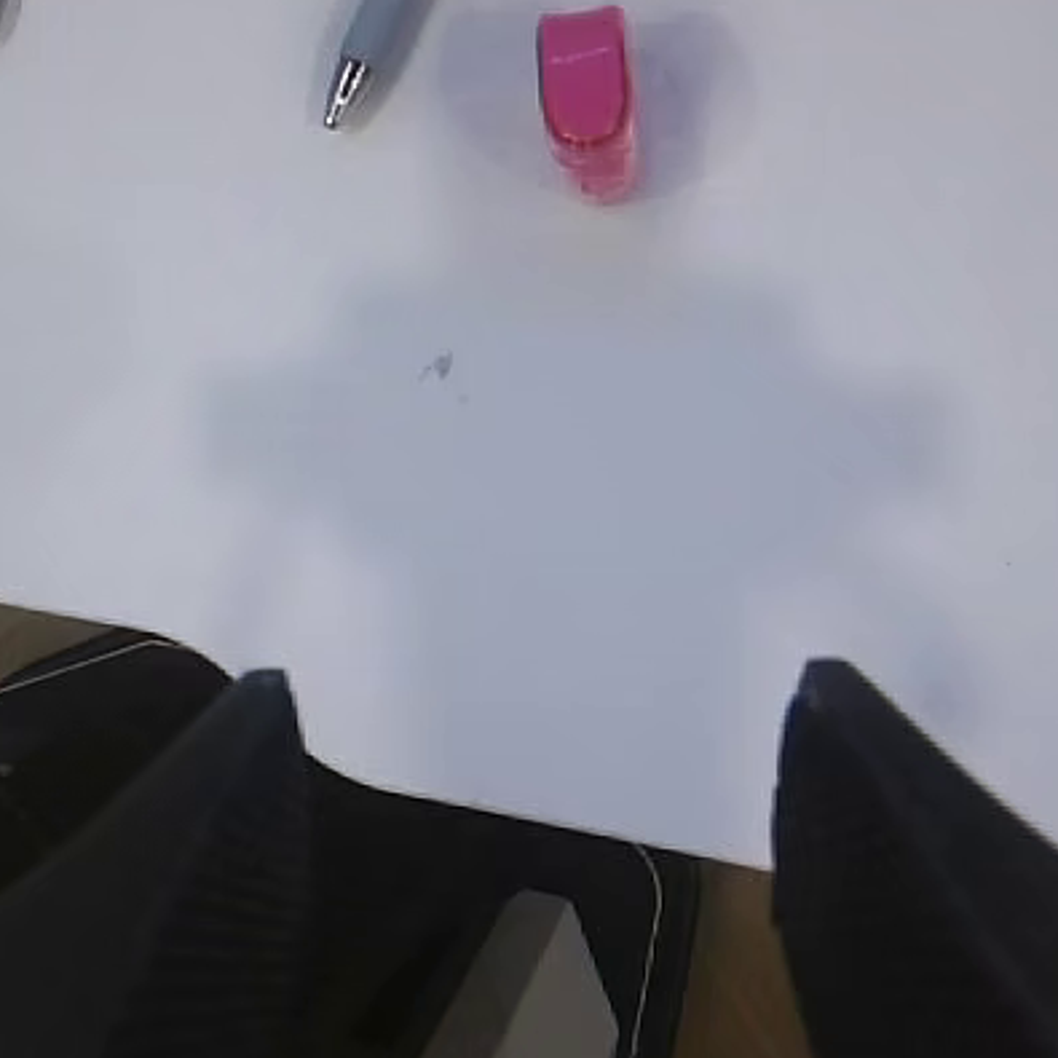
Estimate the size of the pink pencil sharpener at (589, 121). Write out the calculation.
Actual size: about 4.0 cm
Endpoints: (579, 14), (597, 201)
Size in the image = sqrt((597 - 579)^2 + (201 - 14)^2) = 188 px
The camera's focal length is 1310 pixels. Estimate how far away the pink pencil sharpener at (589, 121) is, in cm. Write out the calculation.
Distance from the camera = focal length * actual size / size in the image = 1310 * 4.0 / 188 = 27.9 cm
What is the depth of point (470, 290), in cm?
30.8
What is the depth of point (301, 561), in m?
0.308
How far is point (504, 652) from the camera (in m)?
0.299
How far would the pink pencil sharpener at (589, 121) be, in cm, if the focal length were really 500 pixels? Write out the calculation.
Distance from the camera = focal length * actual size / size in the image = 500 * 4.0 / 188 = 10.6 cm
